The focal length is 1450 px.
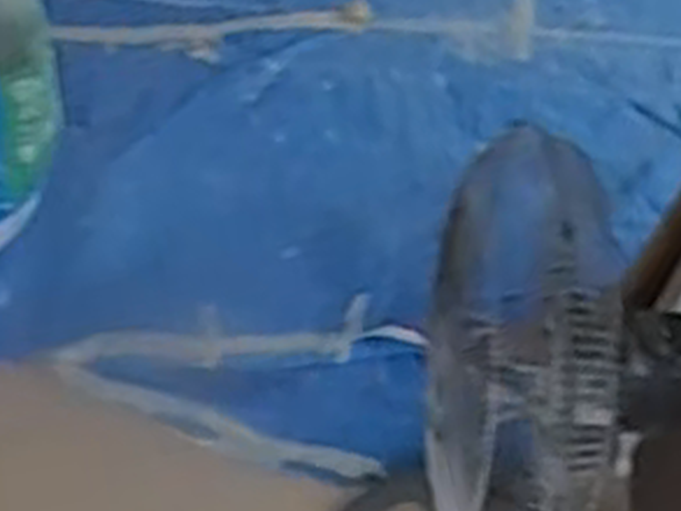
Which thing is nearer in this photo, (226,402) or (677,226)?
(677,226)

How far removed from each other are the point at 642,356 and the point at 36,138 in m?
1.021

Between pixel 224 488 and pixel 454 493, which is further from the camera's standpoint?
pixel 224 488

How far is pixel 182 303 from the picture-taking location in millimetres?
2383

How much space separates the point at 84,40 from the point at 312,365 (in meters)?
0.768

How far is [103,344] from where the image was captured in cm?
218.1

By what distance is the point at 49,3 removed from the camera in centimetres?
264.9

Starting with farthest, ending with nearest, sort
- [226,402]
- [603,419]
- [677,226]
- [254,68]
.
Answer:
[254,68] → [226,402] → [677,226] → [603,419]

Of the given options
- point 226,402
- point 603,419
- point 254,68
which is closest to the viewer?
point 603,419

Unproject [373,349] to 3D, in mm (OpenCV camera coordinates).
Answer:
(50, 144, 2219)

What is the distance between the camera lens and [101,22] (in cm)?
260.9

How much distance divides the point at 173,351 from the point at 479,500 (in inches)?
32.43

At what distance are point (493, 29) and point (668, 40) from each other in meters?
0.318

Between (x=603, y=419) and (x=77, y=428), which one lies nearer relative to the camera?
(x=603, y=419)

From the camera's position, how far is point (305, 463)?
2.140 meters

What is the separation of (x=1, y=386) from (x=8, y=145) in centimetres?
36.4

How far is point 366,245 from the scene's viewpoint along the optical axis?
93.45 inches

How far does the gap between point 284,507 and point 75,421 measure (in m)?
0.333

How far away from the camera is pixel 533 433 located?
57.14 inches

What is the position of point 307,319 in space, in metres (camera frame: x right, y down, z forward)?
(-0.050, 0.098, 2.234)

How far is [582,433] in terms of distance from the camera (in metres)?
1.442

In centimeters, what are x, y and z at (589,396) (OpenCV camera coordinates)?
(24.4, 13.8, 143.2)

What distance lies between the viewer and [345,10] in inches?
109.11
